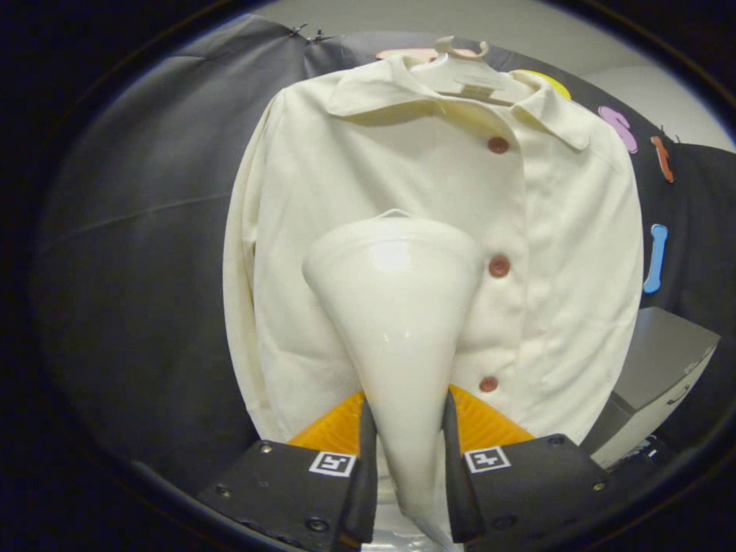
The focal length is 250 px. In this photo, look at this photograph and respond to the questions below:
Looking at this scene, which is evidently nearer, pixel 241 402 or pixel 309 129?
pixel 309 129

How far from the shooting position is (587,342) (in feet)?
0.48

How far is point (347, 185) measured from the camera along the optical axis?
16.8cm

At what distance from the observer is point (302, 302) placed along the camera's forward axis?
0.18 meters

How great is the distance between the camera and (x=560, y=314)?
15.0 centimetres

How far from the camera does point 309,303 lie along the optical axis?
0.18m

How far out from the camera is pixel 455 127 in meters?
0.15

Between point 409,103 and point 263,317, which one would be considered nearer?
point 409,103

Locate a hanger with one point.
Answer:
(464, 73)

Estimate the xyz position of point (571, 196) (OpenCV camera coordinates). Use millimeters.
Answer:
(154, -76, 139)

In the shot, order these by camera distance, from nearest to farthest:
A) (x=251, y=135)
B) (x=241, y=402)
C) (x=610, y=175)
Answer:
(x=610, y=175)
(x=241, y=402)
(x=251, y=135)

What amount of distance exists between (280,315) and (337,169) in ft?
0.43

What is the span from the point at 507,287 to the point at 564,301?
55mm

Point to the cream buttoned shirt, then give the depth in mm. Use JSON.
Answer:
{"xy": [560, 253], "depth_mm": 146}

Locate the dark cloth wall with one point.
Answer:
(139, 253)

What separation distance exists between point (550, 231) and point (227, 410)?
19.58 inches

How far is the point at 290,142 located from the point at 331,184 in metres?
0.06

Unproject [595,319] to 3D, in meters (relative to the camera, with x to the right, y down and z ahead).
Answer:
(0.189, 0.041, 0.144)

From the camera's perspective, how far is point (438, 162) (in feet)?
0.51

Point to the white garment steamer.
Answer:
(396, 307)

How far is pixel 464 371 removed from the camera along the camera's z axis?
165mm
